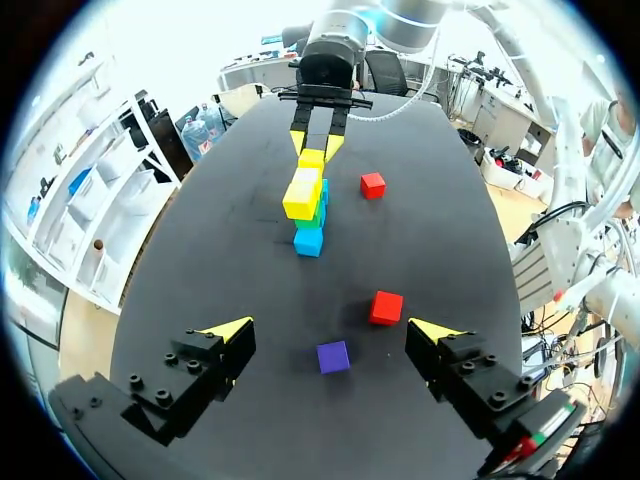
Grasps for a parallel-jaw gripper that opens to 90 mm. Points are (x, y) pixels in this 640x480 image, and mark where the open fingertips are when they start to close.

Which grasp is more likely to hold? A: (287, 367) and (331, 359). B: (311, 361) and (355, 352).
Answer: B

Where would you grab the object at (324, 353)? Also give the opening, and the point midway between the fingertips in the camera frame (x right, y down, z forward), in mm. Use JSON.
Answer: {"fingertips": [[310, 361], [355, 353]], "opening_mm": 51, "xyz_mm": [4, 125, 210]}

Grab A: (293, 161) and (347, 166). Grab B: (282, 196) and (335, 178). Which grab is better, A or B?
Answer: B

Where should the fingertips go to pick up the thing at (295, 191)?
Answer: [[288, 179], [332, 207]]

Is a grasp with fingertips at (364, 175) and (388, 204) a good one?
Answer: Yes

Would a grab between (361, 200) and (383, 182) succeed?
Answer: Yes

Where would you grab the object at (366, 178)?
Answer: [[359, 177], [379, 206]]

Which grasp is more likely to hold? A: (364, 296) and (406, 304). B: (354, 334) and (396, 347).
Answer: A

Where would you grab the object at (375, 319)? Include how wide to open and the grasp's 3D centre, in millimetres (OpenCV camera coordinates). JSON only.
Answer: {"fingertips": [[362, 307], [404, 315]], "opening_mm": 52, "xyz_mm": [64, 79, 235]}

